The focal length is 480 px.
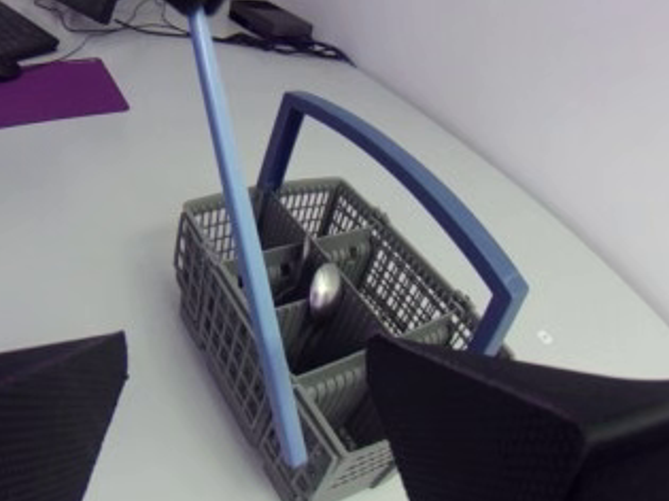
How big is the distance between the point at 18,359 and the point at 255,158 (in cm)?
60.3

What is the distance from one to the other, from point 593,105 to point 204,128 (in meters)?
0.608

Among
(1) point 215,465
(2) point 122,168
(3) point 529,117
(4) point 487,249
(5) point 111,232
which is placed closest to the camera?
(4) point 487,249

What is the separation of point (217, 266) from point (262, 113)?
1.687 ft

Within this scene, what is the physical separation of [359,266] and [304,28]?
875mm

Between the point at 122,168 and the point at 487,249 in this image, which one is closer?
the point at 487,249

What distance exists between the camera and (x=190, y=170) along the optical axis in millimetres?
585

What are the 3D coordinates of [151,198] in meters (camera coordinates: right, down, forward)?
(-0.208, -0.059, 0.522)

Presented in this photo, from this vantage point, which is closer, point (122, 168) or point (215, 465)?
point (215, 465)

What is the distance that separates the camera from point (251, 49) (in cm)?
101.0

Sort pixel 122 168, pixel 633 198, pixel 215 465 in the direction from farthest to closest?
pixel 633 198, pixel 122 168, pixel 215 465

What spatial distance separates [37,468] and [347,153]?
68.7 centimetres

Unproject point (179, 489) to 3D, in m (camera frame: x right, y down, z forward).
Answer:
(-0.100, 0.168, 0.293)

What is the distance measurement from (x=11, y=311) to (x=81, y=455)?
361mm

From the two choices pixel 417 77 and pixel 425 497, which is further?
pixel 417 77

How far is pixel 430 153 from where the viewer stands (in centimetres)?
79.9

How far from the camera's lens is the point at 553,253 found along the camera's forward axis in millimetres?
661

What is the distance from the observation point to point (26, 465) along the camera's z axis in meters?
0.056

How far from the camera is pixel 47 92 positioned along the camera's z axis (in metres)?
0.653

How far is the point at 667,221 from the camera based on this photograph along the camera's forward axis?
602mm

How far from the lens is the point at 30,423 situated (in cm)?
5.8

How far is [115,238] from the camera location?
457 millimetres

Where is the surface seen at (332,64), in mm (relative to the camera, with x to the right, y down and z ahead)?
(4, -421, 1045)
